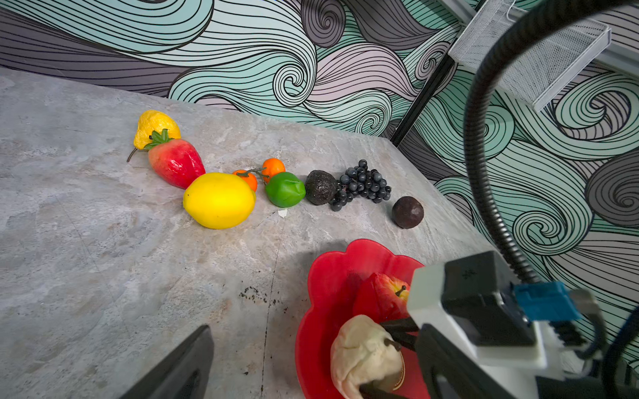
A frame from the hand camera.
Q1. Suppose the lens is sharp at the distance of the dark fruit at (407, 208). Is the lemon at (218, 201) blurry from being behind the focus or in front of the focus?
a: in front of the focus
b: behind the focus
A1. a

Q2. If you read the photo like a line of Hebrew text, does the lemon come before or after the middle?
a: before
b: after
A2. b

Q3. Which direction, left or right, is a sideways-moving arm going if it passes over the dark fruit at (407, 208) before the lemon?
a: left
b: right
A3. a

